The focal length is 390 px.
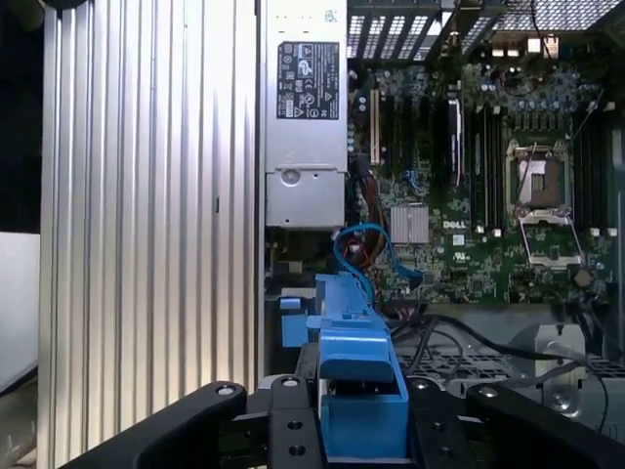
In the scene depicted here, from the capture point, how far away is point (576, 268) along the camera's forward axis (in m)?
0.454

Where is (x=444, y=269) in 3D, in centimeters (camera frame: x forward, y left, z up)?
(45.6, -15.7, -3.5)

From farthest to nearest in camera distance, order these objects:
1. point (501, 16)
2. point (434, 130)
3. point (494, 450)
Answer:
point (434, 130) → point (501, 16) → point (494, 450)

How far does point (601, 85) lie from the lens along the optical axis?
1.487 feet

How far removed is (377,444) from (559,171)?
1.552 feet

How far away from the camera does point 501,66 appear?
0.453 m

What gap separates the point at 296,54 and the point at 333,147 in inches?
3.23

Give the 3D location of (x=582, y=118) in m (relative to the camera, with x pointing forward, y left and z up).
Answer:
(0.455, -0.322, 0.144)

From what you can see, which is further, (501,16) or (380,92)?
(380,92)

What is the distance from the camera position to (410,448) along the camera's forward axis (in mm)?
97

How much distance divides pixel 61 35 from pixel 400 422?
0.590 metres

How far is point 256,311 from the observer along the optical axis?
0.307m

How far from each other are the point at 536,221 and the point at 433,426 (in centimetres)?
43.1

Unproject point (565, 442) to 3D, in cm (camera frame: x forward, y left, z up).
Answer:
(8.4, -5.6, -4.5)

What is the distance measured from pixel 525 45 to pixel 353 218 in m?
0.281

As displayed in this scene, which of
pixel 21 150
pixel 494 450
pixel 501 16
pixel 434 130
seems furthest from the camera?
pixel 21 150

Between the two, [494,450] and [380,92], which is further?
[380,92]

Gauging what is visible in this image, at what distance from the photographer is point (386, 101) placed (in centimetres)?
45.4

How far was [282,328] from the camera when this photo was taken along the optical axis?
12.50 inches

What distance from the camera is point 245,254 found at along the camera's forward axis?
46.7 centimetres

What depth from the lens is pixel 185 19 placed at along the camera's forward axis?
479 mm

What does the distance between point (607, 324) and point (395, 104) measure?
1.180ft

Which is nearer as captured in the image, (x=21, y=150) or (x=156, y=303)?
(x=156, y=303)
